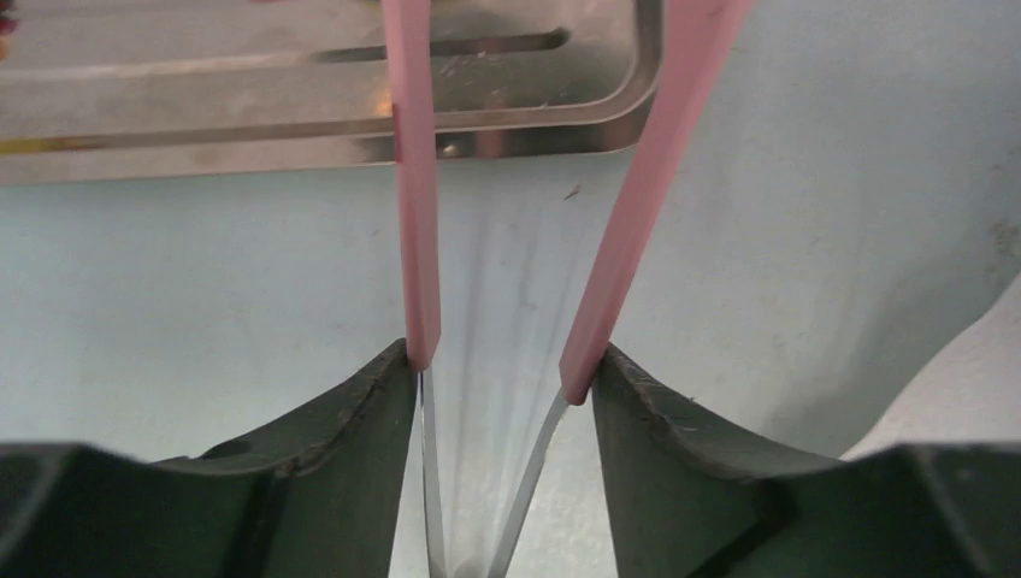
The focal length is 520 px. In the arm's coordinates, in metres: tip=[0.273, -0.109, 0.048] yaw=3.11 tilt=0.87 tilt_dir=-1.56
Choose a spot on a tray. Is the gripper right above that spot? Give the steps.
Tray: pixel (241, 133)
Where the gripper would land: (512, 336)
Gap right in the picture ≈ -0.101 m
Gap up in the picture ≈ 0.076 m
Picture right, in the arm's axes = (cos(yaw), sin(yaw)) = (cos(3.11), sin(3.11)) = (-1.000, 0.032)
Picture up, in the arm's axes = (-sin(yaw), cos(yaw)) = (-0.032, -1.000)
Move = gap right × picture right + gap up × picture up = -0.101 × (-1.000, 0.032) + 0.076 × (-0.032, -1.000) = (0.099, -0.079) m
Goal = tip + move = (0.273, -0.109) + (0.099, -0.079) = (0.372, -0.188) m
Length of the move = √(0.099² + (-0.079)²) = 0.127 m
Lined up (within 0.02 m)? 0.127 ≥ 0.02, so no
